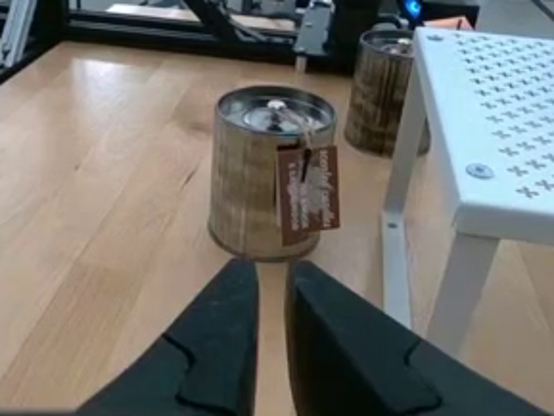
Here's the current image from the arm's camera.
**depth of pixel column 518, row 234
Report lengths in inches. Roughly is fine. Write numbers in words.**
nine inches

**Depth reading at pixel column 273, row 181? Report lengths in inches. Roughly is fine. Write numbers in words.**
fourteen inches

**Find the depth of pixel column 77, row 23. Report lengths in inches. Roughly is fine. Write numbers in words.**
twenty-nine inches

